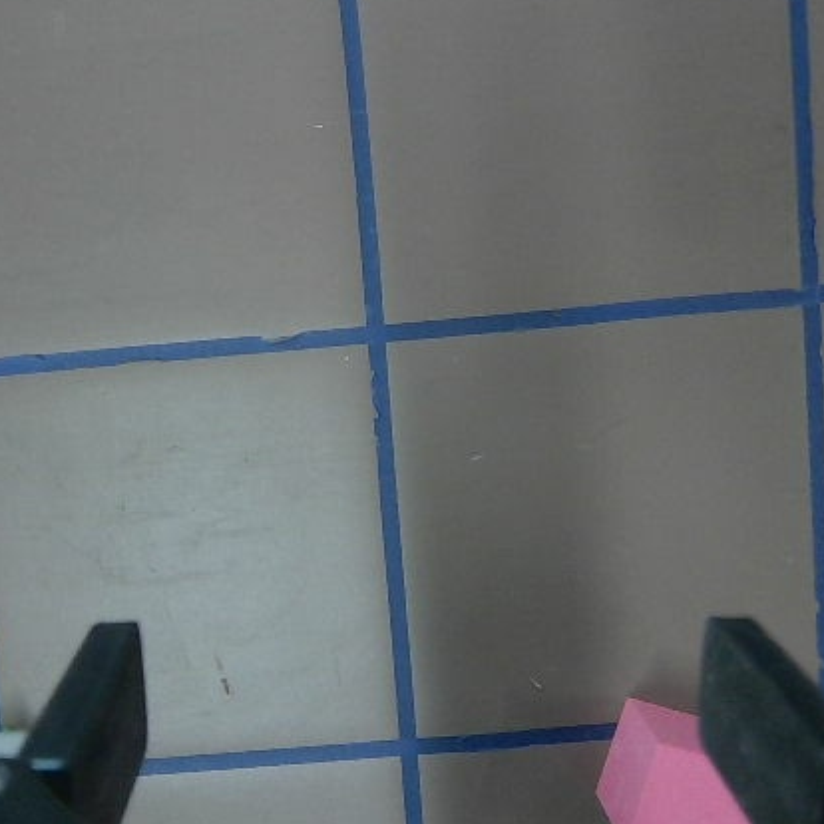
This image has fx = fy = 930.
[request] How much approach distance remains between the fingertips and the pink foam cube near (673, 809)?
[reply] 277 mm
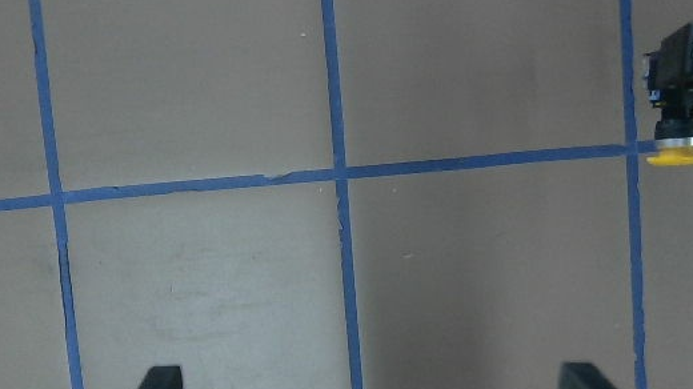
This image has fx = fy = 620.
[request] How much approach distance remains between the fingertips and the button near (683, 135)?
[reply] 222 mm
